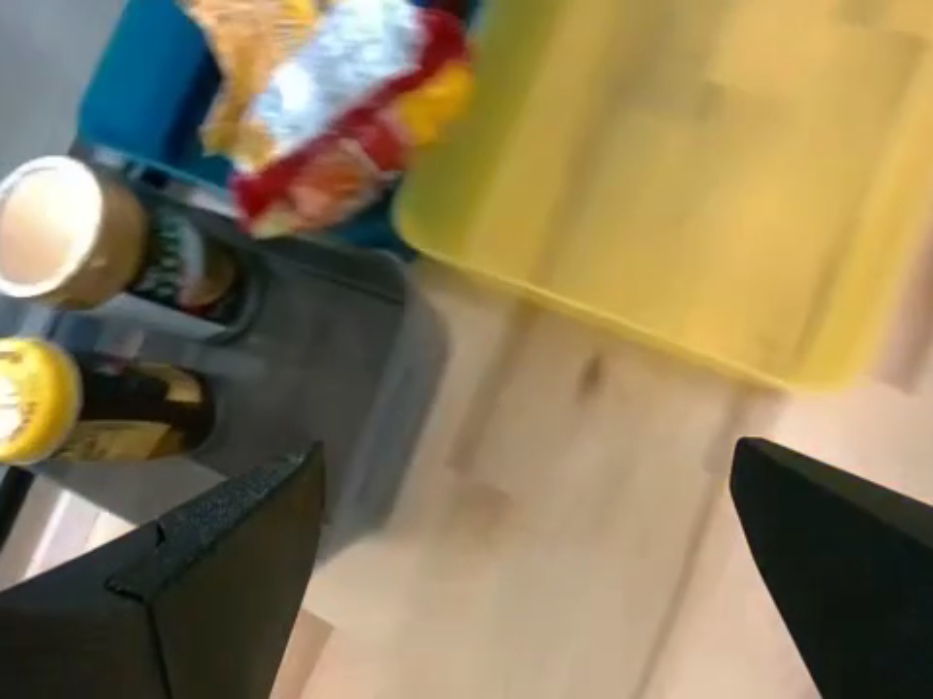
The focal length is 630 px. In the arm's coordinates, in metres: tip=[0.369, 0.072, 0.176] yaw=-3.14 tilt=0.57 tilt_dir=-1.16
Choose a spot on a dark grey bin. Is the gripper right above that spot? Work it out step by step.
Dark grey bin: at (370, 369)
Where the gripper would land: (598, 464)
Offset right in the picture ≈ -0.114 m
Offset up in the picture ≈ 0.049 m
Picture right, in the arm's axes = (cos(yaw), sin(yaw)) = (cos(-3.14), sin(-3.14)) = (-1.000, -0.002)
Picture up, in the arm's axes = (-sin(yaw), cos(yaw)) = (0.002, -1.000)
Move = offset right * picture right + offset up * picture up = -0.114 * (-1.000, -0.002) + 0.049 * (0.002, -1.000) = (0.114, -0.049) m
Target = tip + move = (0.369, 0.072) + (0.114, -0.049) = (0.483, 0.023) m
Length of the move = sqrt(0.114^2 + (-0.049)^2) = 0.124 m
Lined up (within 0.02 m)? 0.124 >= 0.02, so no
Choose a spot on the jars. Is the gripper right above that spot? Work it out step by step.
Jars: at (39, 292)
Where the gripper would land: (598, 464)
Offset right in the picture ≈ -0.202 m
Offset up in the picture ≈ 0.066 m
Picture right, in the arm's axes = (cos(yaw), sin(yaw)) = (cos(-3.14), sin(-3.14)) = (-1.000, -0.002)
Picture up, in the arm's axes = (-sin(yaw), cos(yaw)) = (0.002, -1.000)
Move = offset right * picture right + offset up * picture up = -0.202 * (-1.000, -0.002) + 0.066 * (0.002, -1.000) = (0.202, -0.066) m
Target = tip + move = (0.369, 0.072) + (0.202, -0.066) = (0.571, 0.006) m
Length of the move = sqrt(0.202^2 + (-0.066)^2) = 0.213 m
Lined up (within 0.02 m)? 0.213 >= 0.02, so no
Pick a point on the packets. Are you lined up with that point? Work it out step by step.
Packets: at (331, 98)
Where the gripper would land: (598, 464)
Offset right in the picture ≈ -0.083 m
Offset up in the picture ≈ 0.130 m
Picture right, in the arm's axes = (cos(yaw), sin(yaw)) = (cos(-3.14), sin(-3.14)) = (-1.000, -0.002)
Picture up, in the arm's axes = (-sin(yaw), cos(yaw)) = (0.002, -1.000)
Move = offset right * picture right + offset up * picture up = -0.083 * (-1.000, -0.002) + 0.130 * (0.002, -1.000) = (0.083, -0.130) m
Target = tip + move = (0.369, 0.072) + (0.083, -0.130) = (0.452, -0.058) m
Length of the move = sqrt(0.083^2 + (-0.130)^2) = 0.154 m
Lined up (within 0.02 m)? 0.154 >= 0.02, so no
